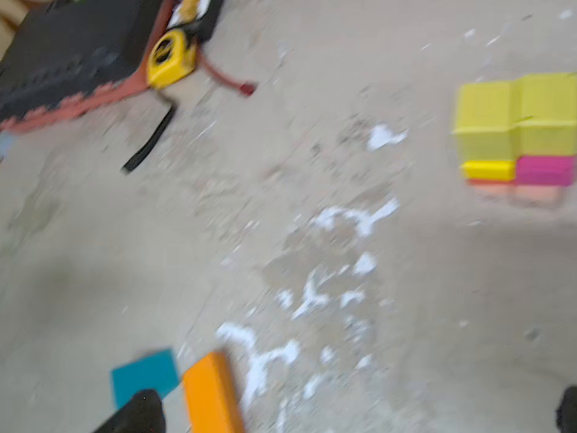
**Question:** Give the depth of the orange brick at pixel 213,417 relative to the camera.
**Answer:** 0.281 m

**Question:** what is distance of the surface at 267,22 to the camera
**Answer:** 0.459 m

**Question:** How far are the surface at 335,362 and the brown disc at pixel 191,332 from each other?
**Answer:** I can't answer that: there isn't a brown disc in the photo.

